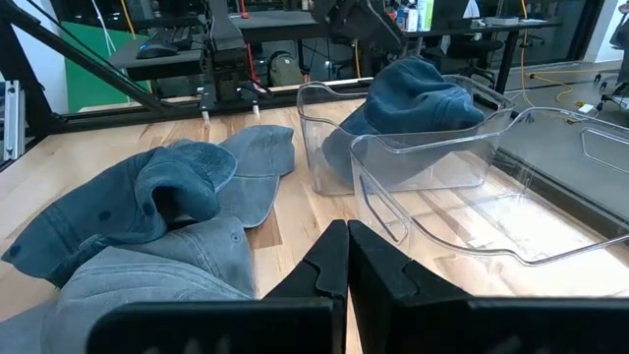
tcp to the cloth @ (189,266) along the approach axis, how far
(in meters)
Something like 0.093 m.
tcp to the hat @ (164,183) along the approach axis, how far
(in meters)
Something like 0.129 m.
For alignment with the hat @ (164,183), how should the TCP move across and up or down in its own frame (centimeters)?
In the end effector's frame, pointing the fingers straight at the hat @ (164,183) calls for a shift of 13.0 cm left and 3.4 cm down.
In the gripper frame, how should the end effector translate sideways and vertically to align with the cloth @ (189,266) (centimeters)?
The gripper should go 10.4 cm left and 8.4 cm down.
